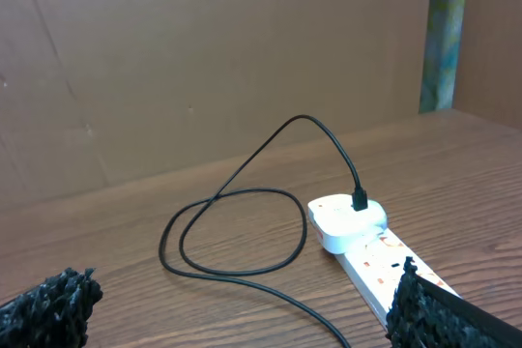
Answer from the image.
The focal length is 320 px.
gripper advance to level with the white plug block at [356, 236]: 7.2 inches
end effector lateral offset to the white plug block at [356, 236]: Right by 4.3 inches
